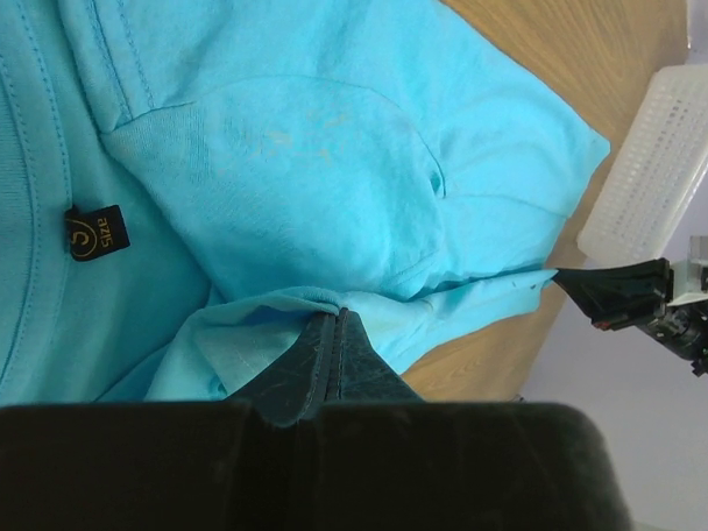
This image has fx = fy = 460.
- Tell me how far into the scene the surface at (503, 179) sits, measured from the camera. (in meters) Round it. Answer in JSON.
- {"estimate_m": 0.36}
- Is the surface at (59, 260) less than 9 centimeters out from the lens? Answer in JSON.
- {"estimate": false}
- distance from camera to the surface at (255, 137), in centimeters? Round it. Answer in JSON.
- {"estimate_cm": 16}
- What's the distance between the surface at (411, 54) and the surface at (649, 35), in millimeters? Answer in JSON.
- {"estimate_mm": 483}
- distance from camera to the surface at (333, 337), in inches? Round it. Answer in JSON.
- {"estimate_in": 5}
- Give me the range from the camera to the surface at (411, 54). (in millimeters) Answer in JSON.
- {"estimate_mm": 208}
